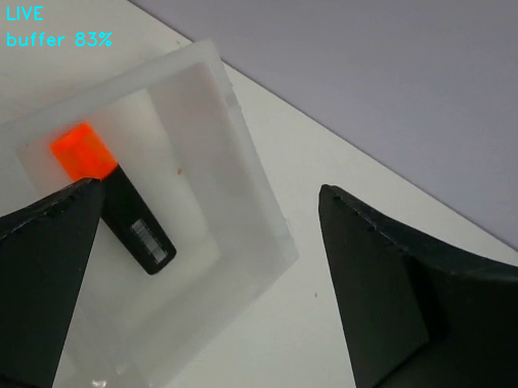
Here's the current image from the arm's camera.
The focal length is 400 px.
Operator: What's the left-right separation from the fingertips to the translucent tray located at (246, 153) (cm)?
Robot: Right by 1.8 cm.
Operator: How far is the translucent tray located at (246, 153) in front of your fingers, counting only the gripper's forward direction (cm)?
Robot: About 5.6 cm.
